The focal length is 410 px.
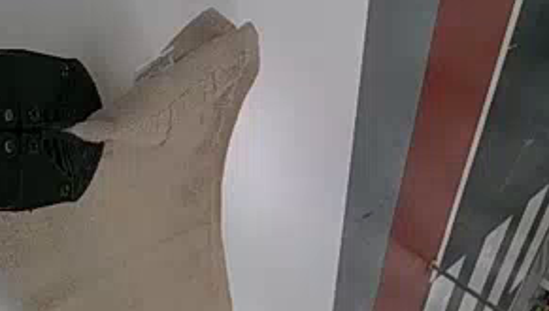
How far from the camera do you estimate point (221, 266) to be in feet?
1.287

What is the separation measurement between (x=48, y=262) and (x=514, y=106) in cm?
346.6

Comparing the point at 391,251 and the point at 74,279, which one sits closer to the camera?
the point at 74,279

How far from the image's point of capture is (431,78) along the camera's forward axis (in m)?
2.190

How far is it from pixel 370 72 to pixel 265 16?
5.186 feet

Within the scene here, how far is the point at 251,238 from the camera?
43.5cm

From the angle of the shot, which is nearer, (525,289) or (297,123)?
(297,123)

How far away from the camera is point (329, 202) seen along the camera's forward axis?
50.2 cm

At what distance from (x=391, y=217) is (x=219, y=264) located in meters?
2.378

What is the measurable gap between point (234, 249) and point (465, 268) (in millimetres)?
4308

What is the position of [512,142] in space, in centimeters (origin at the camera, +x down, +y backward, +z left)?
(-11.4, -345.4, -191.6)

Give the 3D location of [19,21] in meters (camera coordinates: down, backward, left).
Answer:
(-0.074, -0.209, 0.140)

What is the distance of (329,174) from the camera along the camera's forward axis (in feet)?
1.558

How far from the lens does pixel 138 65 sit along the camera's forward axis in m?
0.266

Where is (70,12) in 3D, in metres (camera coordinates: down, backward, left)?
(-0.084, -0.224, 0.119)

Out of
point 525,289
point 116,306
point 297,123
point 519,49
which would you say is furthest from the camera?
point 525,289

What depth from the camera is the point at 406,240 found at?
293.4 centimetres

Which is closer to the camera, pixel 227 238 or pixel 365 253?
pixel 227 238

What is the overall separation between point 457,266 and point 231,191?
4113 mm

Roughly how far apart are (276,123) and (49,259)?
0.215 m

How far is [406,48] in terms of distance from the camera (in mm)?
1917

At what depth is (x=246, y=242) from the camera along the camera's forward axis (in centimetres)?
43.1

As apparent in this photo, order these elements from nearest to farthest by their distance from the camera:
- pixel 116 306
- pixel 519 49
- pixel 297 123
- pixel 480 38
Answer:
1. pixel 116 306
2. pixel 297 123
3. pixel 480 38
4. pixel 519 49
